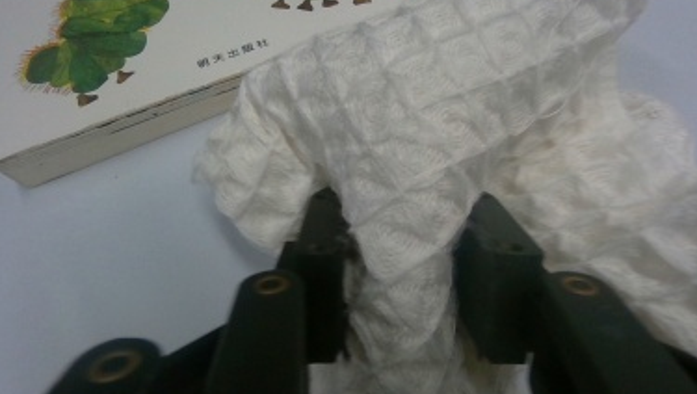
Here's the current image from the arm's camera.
Where along the depth axis is the white waffle-weave cloth at (454, 110), counting from the camera, in centimeters? Roughly is fine. Answer in a sentence.
=> The camera is separated from the white waffle-weave cloth at (454, 110) by 8 centimeters.
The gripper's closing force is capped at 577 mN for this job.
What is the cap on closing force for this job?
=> 577 mN
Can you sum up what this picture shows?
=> A dark two-jaw gripper is holding a crumpled white textured cloth beside a thick book with a green caterpillar-like drawing on a pale surface.
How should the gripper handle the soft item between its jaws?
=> Keep a gentle but steady grip and lift slowly so the fabric doesn't snag or slip.
